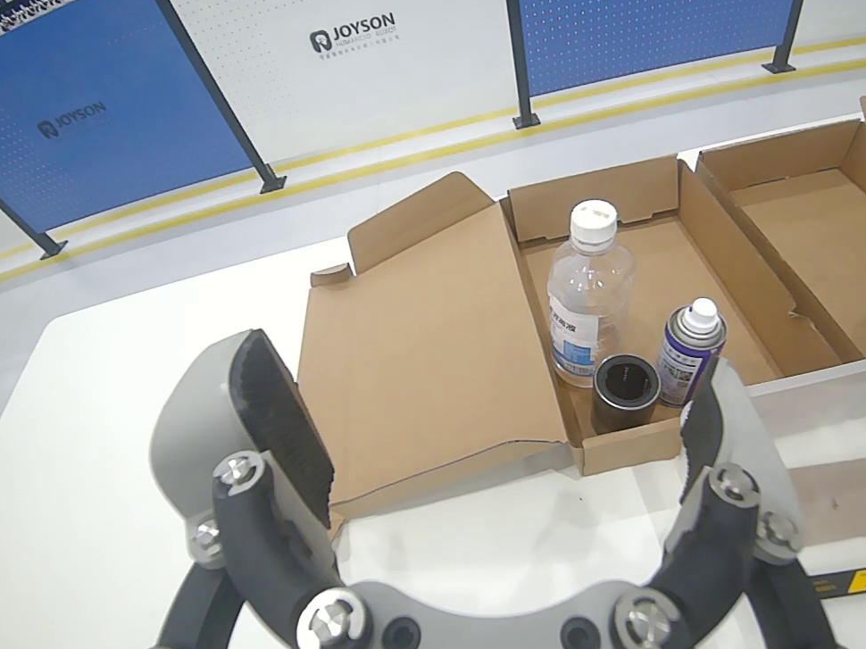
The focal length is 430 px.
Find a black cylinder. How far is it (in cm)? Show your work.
Position in the image: (627, 392)
Opposite edges: (623, 429), (628, 354)
Span in the image = sqrt((628 - 623)^2 + (429 - 354)^2) = 75 px
True span: about 5.9 cm
Distance = focal length * true span / span in the image = 430 * 5.9 / 75 = 33.8 cm
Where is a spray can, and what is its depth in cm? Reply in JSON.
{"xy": [692, 347], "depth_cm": 31.2}
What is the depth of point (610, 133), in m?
2.126
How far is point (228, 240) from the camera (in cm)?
217.1
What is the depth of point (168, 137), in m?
2.152
